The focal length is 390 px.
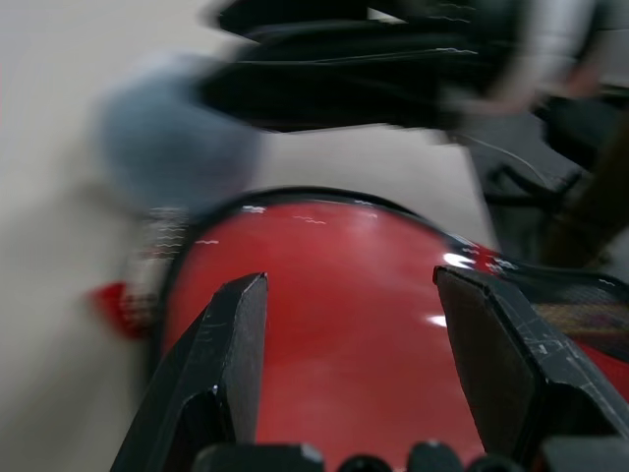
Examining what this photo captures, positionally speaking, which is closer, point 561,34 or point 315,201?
point 561,34

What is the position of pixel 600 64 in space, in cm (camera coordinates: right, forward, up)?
(9.7, 13.0, 6.0)

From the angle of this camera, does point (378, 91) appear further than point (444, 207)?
No

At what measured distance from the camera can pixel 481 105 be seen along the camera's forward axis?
0.127 meters

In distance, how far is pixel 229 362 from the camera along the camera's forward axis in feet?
0.212

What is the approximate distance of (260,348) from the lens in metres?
0.092

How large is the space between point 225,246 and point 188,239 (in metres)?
0.017

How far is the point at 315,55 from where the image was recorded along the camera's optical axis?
115 millimetres

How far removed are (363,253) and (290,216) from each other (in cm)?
4.4

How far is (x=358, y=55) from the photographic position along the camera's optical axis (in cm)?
11.4

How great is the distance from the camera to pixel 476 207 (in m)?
0.280

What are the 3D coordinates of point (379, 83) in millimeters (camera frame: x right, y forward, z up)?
(20, 118, 48)

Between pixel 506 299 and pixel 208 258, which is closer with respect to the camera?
pixel 506 299

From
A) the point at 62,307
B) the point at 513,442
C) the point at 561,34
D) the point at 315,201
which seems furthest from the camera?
the point at 315,201

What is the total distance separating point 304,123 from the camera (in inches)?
5.12

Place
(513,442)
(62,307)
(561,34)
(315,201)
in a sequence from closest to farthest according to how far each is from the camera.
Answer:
(513,442), (561,34), (62,307), (315,201)

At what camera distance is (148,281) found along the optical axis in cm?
16.7

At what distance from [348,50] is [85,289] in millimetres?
142

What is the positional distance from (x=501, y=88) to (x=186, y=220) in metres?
0.144

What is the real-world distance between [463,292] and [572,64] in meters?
0.096

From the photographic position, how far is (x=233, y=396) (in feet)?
0.212

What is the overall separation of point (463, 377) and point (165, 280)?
0.125m

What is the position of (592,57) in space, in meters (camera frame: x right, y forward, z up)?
(0.093, 0.128, 0.061)
